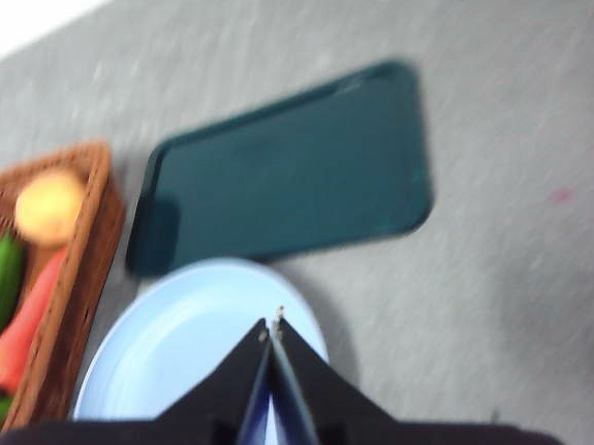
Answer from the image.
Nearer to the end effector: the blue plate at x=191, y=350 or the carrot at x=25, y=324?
It would be the blue plate.
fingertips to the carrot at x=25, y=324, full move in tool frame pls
Go 8.0 inches left, 5.2 inches down and 9.0 inches forward.
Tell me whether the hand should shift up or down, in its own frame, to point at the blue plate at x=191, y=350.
The gripper should go down.
